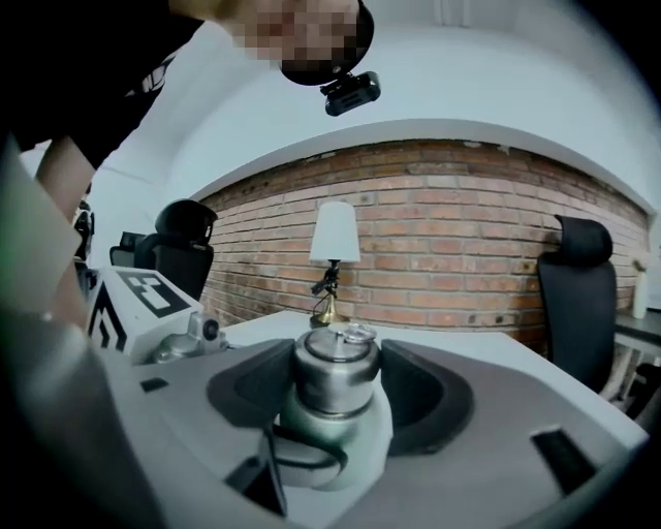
Tell me the distance between the surface at <426, 263> and the surface at <206, 261>.
1: 120.7 in
2: 67.6 in
3: 37.9 in
=> 3
How far from the surface at <333, 341> is the surface at <279, 345>?
1: 0.8 in
2: 1.3 in
3: 0.5 in
4: 2.2 in
=> 2
How far into the scene is the surface at <279, 345>, counting from the camera?
1: 3.4 in
2: 2.3 in
=> 1
please estimate depth for the surface at <360, 246>
1: 21.9 in
2: 14.3 in
3: 51.3 in
4: 33.5 in
=> 1
